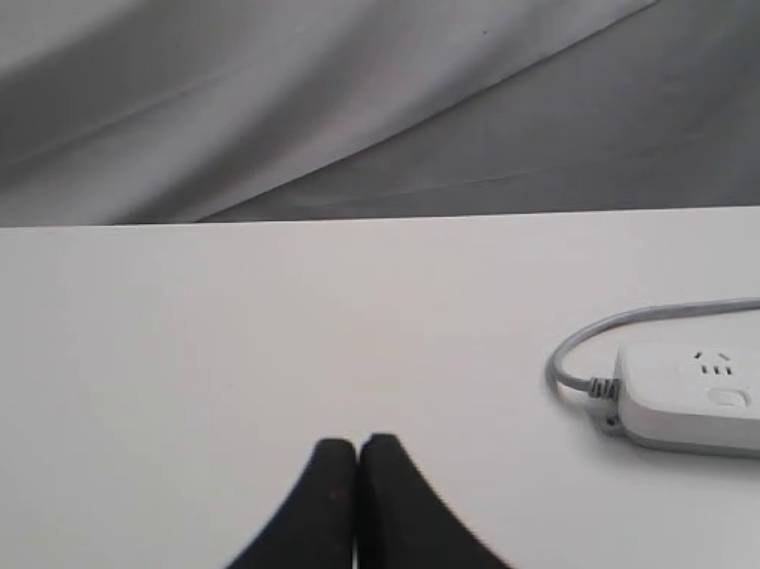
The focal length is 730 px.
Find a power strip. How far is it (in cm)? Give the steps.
Position in the image: (701, 400)
Opposite edges: (719, 453), (725, 348)
Apparent size = √((725 − 719)² + (453 − 348)²) = 105 px
Physical size ≈ 5.8 cm
Depth = focal length × physical size / apparent size = 730 × 5.8 / 105 = 40.3 cm
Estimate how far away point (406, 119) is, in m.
1.111
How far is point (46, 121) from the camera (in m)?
1.029
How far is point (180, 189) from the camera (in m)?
1.109
